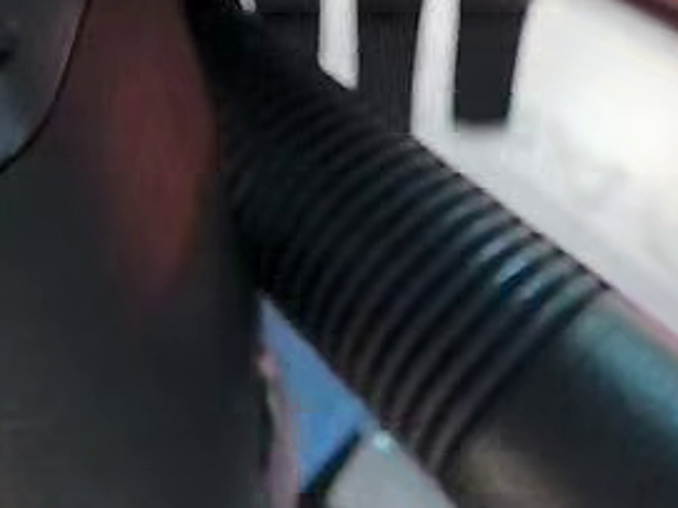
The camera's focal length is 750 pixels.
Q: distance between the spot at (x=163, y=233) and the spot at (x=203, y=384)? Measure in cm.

1.7

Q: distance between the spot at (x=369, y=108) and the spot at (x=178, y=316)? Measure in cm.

3.1

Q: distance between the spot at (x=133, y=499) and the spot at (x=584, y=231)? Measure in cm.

76.4

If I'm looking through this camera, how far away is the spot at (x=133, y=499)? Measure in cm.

8.0

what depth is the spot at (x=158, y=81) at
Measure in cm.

6.9

